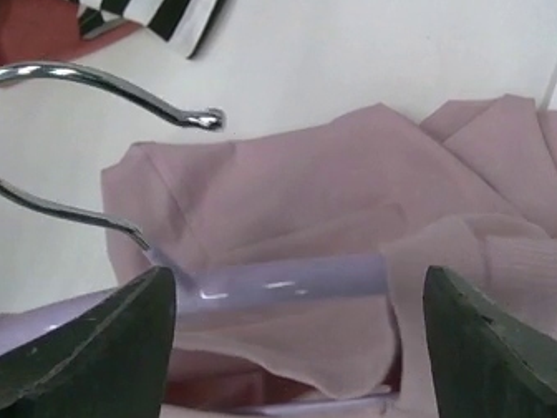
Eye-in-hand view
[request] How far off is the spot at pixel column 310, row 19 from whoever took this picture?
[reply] It's roughly 0.479 m from the lens.
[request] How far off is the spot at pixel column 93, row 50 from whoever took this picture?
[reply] It's roughly 0.551 m from the lens.
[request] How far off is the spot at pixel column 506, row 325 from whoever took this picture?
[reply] It's roughly 0.106 m from the lens.
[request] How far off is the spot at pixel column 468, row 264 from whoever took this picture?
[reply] It's roughly 0.157 m from the lens.
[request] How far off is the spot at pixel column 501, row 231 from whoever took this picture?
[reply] It's roughly 0.164 m from the lens.
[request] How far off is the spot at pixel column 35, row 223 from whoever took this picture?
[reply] It's roughly 0.529 m from the lens.
